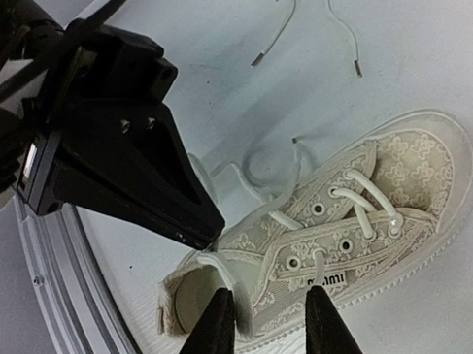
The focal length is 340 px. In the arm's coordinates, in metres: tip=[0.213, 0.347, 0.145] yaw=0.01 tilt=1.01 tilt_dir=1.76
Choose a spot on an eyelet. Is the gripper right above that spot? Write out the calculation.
Eyelet: pixel (293, 263)
Spot straight below the gripper: (330, 300)
Offset right in the image: about -0.014 m
Offset up in the image: about 0.022 m
Image right, in the arm's axes = (cos(yaw), sin(yaw)) = (cos(0.01), sin(0.01)) = (1.000, 0.010)
Image up, in the arm's axes = (-sin(yaw), cos(yaw)) = (-0.010, 1.000)
Move = offset right * image right + offset up * image up = -0.014 * (1.000, 0.010) + 0.022 * (-0.010, 1.000) = (-0.014, 0.022) m
Goal = tip + move = (0.213, 0.347) + (-0.014, 0.022) = (0.199, 0.369) m
Distance to move = sqrt((-0.014)^2 + 0.022^2) = 0.026 m
Lined up (within 0.02 m)? 0.026 >= 0.02, so no
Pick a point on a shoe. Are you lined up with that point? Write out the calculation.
Shoe: pixel (371, 216)
Spot straight below the gripper: (330, 300)
Offset right in the image: about 0.033 m
Offset up in the image: about 0.048 m
Image right, in the arm's axes = (cos(yaw), sin(yaw)) = (cos(0.01), sin(0.01)) = (1.000, 0.010)
Image up, in the arm's axes = (-sin(yaw), cos(yaw)) = (-0.010, 1.000)
Move = offset right * image right + offset up * image up = 0.033 * (1.000, 0.010) + 0.048 * (-0.010, 1.000) = (0.033, 0.048) m
Goal = tip + move = (0.213, 0.347) + (0.033, 0.048) = (0.246, 0.395) m
Distance to move = sqrt(0.033^2 + 0.048^2) = 0.058 m
Lined up (within 0.02 m)? 0.058 >= 0.02, so no
